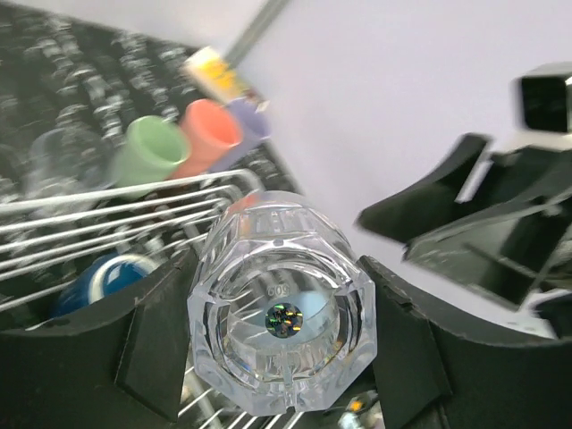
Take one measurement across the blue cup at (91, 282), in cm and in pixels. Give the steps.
Actual size ≈ 10.0 cm
Opposite edges: (57, 299), (144, 256)
Apparent size = √((144 − 57)² + (299 − 256)²) = 97 px
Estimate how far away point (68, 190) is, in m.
0.445
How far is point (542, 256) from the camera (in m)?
0.199
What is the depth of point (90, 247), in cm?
42.7
